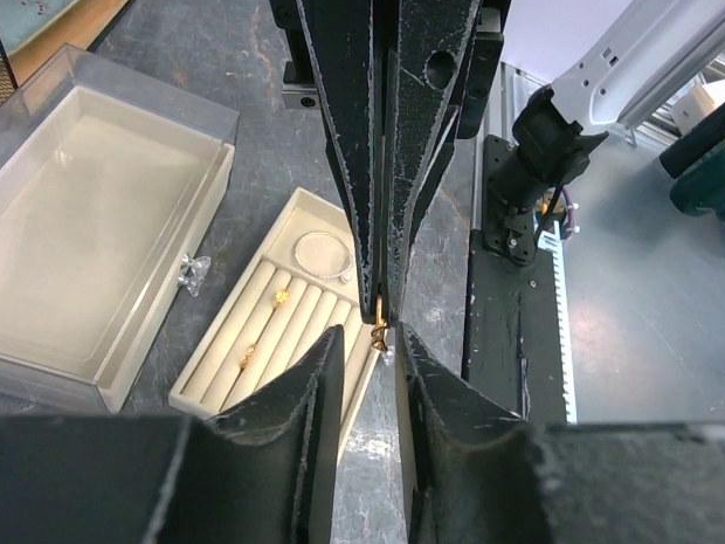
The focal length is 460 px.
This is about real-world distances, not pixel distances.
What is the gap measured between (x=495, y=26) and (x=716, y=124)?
0.768 metres

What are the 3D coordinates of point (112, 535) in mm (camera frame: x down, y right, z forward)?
(17, -16, 30)

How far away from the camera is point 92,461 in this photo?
33 millimetres

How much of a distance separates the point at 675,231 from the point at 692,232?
0.042 metres

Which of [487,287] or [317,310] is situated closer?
[317,310]

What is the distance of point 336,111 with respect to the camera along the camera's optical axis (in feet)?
0.421

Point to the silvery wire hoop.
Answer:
(322, 255)

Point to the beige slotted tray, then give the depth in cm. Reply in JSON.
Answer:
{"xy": [222, 381], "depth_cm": 35.3}

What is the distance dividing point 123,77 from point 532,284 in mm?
453

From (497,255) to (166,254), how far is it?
0.360 m

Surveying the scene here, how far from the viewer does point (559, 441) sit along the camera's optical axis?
0.108 ft

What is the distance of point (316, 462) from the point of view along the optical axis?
0.092m

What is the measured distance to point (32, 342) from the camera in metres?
0.298

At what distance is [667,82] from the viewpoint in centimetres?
70.5

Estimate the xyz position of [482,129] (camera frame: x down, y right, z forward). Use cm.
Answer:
(-20.4, 17.2, 65.5)

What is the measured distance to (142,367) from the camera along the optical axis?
354 millimetres

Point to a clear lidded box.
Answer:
(98, 228)

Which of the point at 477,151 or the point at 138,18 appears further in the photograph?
the point at 477,151

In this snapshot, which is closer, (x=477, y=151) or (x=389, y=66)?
(x=389, y=66)

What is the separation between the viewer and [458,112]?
0.167 metres
